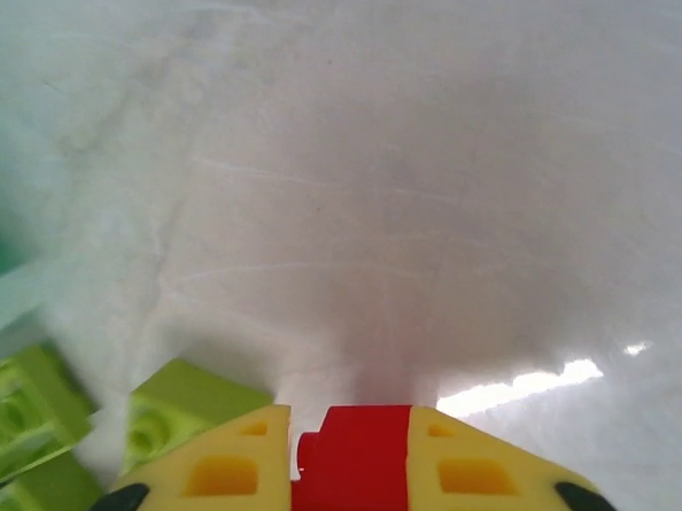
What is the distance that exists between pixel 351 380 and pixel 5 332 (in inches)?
4.39

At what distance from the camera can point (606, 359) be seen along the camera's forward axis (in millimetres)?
99

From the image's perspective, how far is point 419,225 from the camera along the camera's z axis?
0.331 ft

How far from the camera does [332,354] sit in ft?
0.376

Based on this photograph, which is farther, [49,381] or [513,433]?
[49,381]

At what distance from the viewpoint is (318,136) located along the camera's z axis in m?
0.101

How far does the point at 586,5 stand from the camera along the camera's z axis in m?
0.083

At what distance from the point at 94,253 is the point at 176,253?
26mm

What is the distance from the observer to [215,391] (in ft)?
0.387

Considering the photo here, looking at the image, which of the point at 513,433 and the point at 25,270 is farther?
the point at 25,270

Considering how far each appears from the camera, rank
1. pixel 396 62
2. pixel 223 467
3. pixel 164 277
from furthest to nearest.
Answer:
1. pixel 164 277
2. pixel 396 62
3. pixel 223 467

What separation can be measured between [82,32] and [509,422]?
0.457 feet

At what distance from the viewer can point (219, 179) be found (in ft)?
0.360

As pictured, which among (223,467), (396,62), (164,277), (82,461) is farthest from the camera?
(82,461)

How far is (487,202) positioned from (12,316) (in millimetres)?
142

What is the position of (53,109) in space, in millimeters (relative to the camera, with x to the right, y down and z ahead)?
(-74, -38, 116)

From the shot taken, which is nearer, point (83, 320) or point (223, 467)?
point (223, 467)

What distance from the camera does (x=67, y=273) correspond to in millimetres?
129

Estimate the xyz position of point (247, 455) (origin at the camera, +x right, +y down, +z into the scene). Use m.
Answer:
(-0.015, 0.032, 0.071)

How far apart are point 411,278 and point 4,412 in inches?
5.09

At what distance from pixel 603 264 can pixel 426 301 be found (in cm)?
3.8

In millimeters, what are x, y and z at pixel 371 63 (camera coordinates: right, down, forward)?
(6, -40, 95)

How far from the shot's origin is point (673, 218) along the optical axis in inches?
3.49
